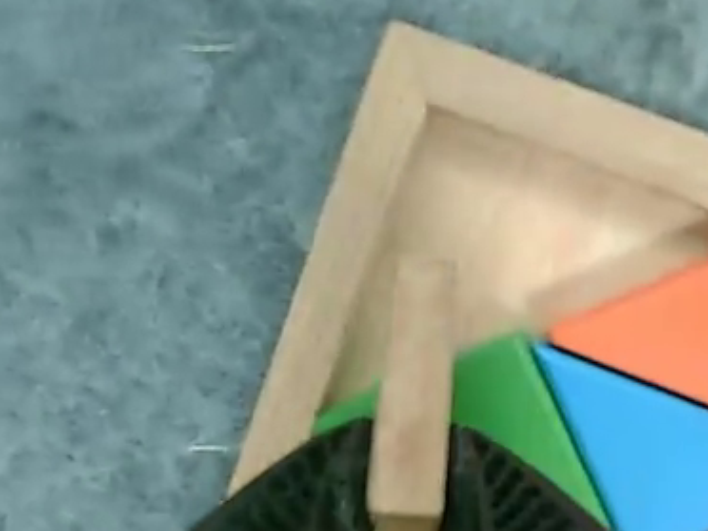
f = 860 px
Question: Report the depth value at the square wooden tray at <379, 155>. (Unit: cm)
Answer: 13.0 cm

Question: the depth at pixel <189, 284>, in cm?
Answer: 14.9 cm

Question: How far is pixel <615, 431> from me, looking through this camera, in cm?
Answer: 12.1 cm

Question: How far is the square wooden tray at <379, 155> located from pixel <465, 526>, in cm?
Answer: 5.6 cm

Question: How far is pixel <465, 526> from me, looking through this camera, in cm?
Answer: 10.8 cm

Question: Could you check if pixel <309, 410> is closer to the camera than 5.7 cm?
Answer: no

